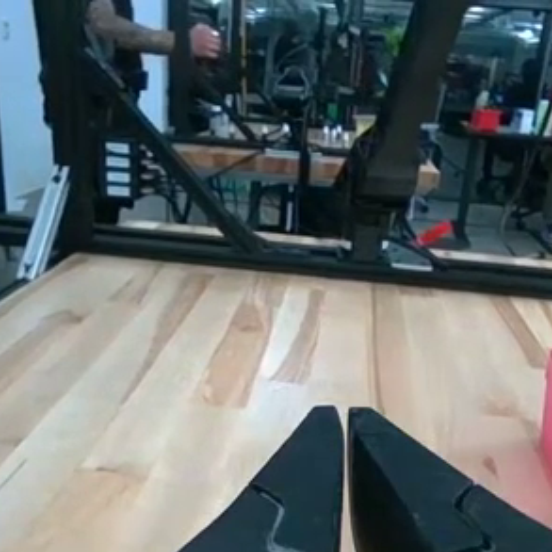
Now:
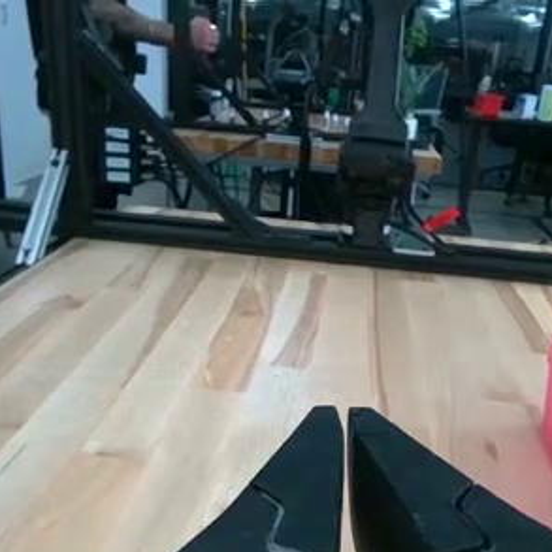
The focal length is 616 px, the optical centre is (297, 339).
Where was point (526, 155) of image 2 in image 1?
[523, 169]
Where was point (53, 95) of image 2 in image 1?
[55, 110]
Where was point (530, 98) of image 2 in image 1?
[527, 113]
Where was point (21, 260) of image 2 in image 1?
[22, 275]
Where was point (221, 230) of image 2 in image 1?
[221, 245]
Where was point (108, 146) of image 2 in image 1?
[108, 160]
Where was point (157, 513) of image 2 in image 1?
[157, 529]
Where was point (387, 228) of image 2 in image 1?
[385, 243]
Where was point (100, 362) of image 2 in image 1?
[101, 377]
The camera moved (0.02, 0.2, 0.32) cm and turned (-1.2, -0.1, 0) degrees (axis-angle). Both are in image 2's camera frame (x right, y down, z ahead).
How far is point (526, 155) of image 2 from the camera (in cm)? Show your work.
In image 1: (523, 169)
Lens distortion: small
Corrected for the turn = (523, 169) rotated by (1.2, 0.1, 0) degrees = (526, 155)
Disparity in x = 526 - 526 = 0 px, too small to triangulate
Estimated depth ≈ 361.7 cm
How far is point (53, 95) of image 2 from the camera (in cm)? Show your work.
In image 1: (55, 110)
Lens distortion: small
Corrected for the turn = (55, 110) rotated by (1.2, 0.1, 0) degrees = (54, 95)
Disparity in x = 54 - 53 = 1 px, too small to triangulate
Estimated depth ≈ 69.5 cm
